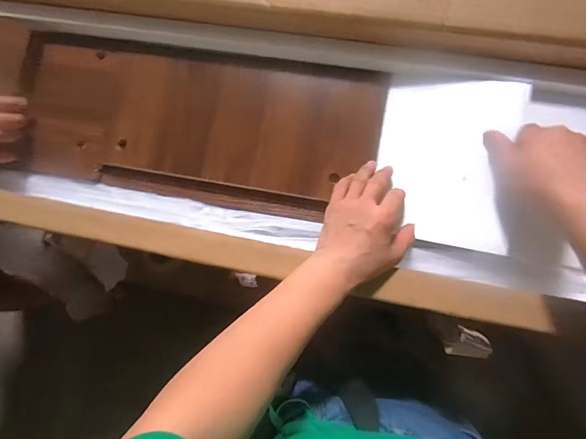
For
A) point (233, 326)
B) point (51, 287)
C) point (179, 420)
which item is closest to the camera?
point (179, 420)

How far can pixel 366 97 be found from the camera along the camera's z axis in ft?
1.504

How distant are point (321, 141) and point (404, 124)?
104 millimetres

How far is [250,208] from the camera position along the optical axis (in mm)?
477

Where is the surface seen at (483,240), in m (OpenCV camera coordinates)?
(0.217, 0.024, 0.413)

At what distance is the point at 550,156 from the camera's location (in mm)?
335

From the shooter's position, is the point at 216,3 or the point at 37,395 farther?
the point at 37,395

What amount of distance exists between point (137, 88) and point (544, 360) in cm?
69.4

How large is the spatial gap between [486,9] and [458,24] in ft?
0.103

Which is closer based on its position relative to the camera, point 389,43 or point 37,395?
point 389,43

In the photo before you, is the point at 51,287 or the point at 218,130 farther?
the point at 51,287

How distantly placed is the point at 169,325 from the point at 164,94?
3.201ft

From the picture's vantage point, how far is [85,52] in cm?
50.0

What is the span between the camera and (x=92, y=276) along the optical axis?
1.168m

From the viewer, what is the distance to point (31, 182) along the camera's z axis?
0.493 meters

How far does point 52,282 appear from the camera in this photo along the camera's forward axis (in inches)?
43.88

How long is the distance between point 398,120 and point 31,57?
19.58 inches

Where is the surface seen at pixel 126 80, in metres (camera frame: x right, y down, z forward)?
(-0.224, -0.188, 0.488)

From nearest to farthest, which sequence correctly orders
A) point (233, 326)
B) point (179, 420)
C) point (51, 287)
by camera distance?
point (179, 420) → point (233, 326) → point (51, 287)

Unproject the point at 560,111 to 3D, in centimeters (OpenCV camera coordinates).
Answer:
(32.6, -13.1, 44.1)

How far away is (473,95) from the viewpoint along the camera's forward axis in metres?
0.433

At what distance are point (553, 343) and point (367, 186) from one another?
0.390m

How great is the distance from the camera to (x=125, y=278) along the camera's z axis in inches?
46.14
